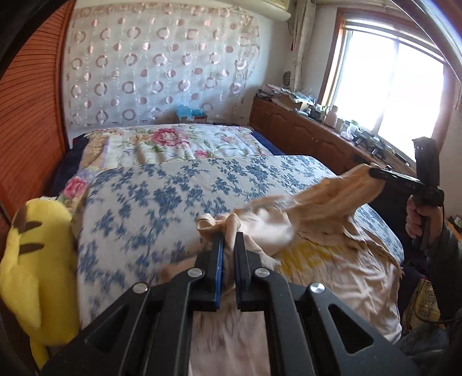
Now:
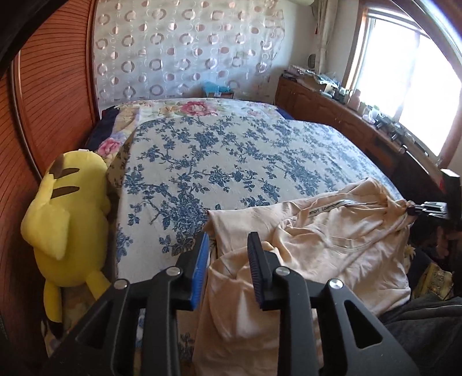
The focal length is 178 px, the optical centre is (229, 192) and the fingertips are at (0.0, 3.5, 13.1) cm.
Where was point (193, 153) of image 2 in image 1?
[151, 223]
